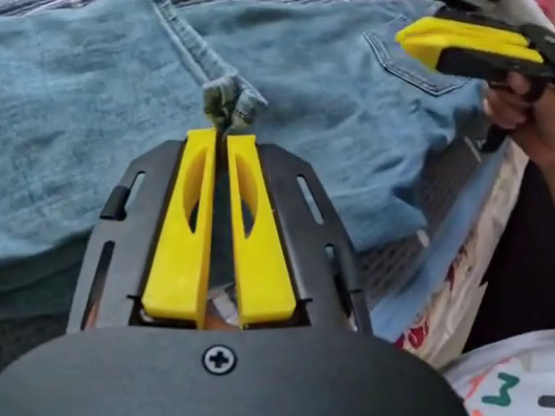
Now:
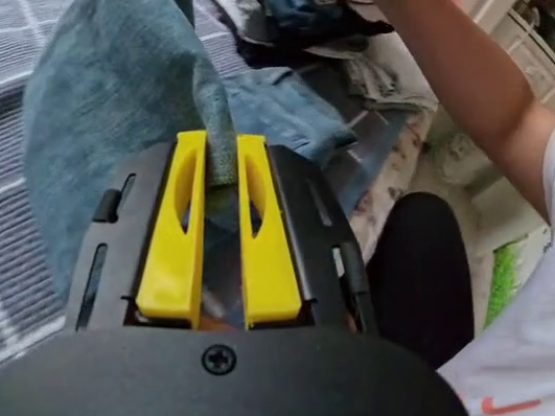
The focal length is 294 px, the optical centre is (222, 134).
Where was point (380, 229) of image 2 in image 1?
[519, 181]
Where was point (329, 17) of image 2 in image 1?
out of view
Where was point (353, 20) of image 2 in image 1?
out of view
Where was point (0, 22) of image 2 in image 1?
out of view
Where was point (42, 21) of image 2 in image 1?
out of view
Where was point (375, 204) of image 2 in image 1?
[515, 155]
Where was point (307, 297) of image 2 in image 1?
on the gripper
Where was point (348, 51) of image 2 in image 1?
out of view
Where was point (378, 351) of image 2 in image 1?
on the gripper
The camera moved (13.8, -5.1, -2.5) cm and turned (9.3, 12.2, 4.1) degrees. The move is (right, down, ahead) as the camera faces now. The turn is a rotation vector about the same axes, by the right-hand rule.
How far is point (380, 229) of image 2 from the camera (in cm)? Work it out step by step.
Match in image 1: (519, 181)
Lens distortion: too large to triangulate
Estimated depth ~ 40.5 cm
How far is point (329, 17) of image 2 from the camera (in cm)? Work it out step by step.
Match in image 1: out of view, so can't triangulate
Estimated depth ~ 44.0 cm
